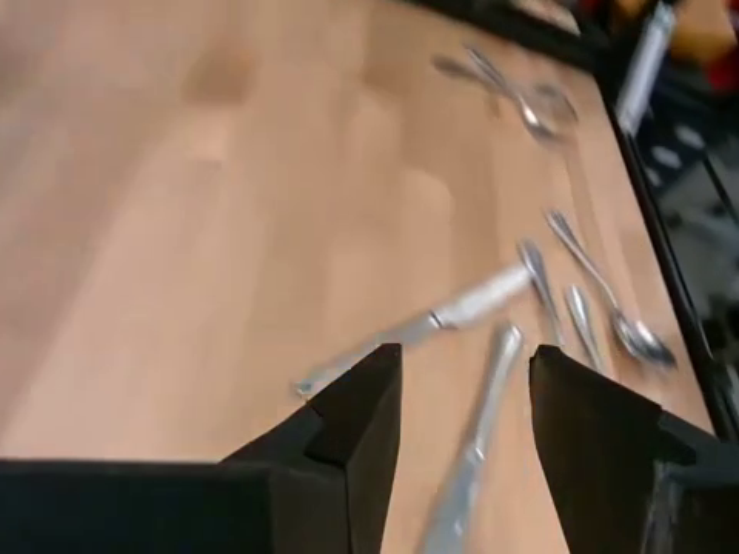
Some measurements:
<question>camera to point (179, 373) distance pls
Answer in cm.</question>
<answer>About 28.3 cm</answer>
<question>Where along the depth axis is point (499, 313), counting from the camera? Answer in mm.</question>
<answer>About 380 mm</answer>
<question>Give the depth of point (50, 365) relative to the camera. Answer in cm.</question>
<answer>About 26.6 cm</answer>
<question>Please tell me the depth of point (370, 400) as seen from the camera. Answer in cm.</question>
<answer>About 7.6 cm</answer>
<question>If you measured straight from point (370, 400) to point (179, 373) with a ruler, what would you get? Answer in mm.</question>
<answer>About 235 mm</answer>
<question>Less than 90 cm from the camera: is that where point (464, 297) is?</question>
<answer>Yes</answer>
